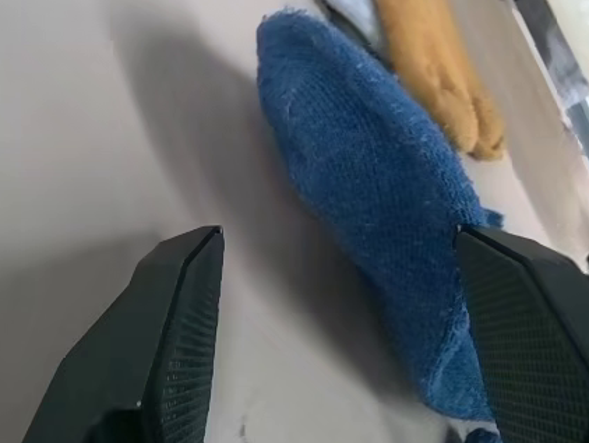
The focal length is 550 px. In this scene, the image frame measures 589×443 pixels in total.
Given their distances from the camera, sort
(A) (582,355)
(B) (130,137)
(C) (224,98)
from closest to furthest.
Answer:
(A) (582,355)
(B) (130,137)
(C) (224,98)

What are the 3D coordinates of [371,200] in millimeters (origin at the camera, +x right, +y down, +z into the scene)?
(17, -5, 125)

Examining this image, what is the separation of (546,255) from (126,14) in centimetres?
10.2

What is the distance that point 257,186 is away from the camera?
138 mm

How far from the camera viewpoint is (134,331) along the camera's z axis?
72 millimetres

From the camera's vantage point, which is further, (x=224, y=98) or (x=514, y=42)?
(x=514, y=42)

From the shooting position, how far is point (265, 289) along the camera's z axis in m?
0.126

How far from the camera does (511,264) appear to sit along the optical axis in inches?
3.20

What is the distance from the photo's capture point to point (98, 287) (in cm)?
9.3

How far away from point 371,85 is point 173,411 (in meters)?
0.075

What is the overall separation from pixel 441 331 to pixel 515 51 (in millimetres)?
424

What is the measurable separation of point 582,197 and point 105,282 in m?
0.471

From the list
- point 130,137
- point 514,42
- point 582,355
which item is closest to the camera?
point 582,355

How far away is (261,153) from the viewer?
0.145 m

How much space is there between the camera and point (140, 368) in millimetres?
65

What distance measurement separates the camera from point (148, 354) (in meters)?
0.067

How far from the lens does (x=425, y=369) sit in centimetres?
13.9

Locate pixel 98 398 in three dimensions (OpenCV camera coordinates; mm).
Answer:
(-22, 20, 63)

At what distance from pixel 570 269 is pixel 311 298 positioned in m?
0.070

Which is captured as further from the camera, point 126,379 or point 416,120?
point 416,120

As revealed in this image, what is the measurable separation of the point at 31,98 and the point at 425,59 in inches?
6.55

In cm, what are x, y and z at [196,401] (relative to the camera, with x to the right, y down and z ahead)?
(-1.5, 2.7, 8.2)

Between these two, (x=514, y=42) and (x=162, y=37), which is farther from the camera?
(x=514, y=42)
